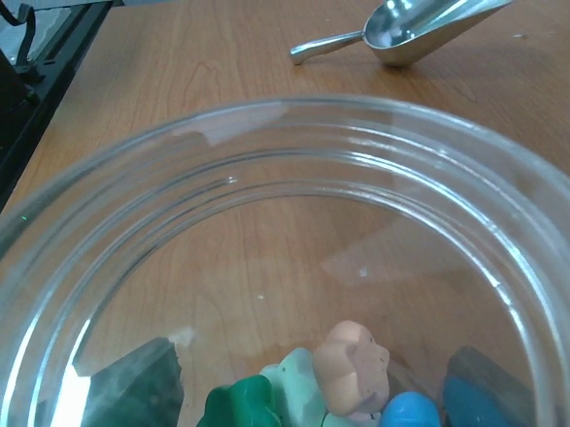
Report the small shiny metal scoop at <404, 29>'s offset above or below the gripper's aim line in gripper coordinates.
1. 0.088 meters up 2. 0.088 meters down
1. 0.088 meters up

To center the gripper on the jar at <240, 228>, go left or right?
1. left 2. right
1. left

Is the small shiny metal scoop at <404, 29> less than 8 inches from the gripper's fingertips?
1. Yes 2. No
2. No

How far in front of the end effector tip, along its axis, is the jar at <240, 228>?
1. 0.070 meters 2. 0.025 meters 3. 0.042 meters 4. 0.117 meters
4. 0.117 meters

